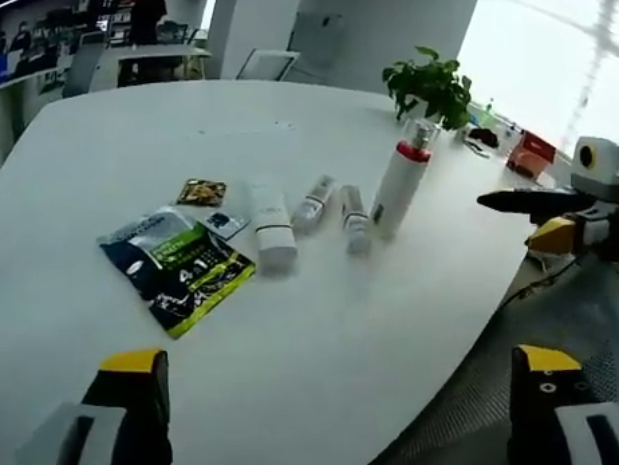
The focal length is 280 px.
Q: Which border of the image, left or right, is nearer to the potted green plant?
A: Right
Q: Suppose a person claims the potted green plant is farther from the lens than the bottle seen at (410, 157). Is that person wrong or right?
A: Right
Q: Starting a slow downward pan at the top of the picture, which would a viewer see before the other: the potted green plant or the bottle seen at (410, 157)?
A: The potted green plant
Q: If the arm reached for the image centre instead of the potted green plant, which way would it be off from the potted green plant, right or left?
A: Left
